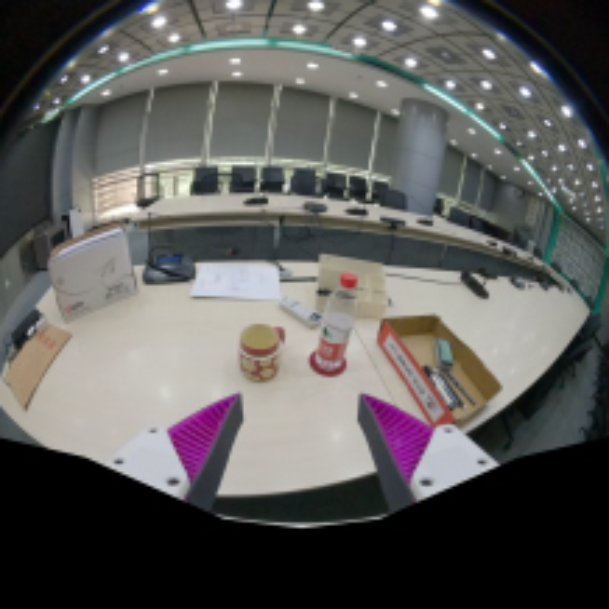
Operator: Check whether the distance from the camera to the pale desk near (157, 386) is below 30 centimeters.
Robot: No
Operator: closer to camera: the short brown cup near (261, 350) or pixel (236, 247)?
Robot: The short brown cup near (261, 350)
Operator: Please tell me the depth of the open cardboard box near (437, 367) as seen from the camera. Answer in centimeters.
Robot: Approximately 56.9 centimeters
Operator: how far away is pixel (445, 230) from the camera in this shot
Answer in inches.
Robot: Approximately 97.0 inches
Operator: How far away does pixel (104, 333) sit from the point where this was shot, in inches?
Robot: Approximately 20.0 inches
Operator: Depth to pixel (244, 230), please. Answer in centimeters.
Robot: Approximately 242.5 centimeters
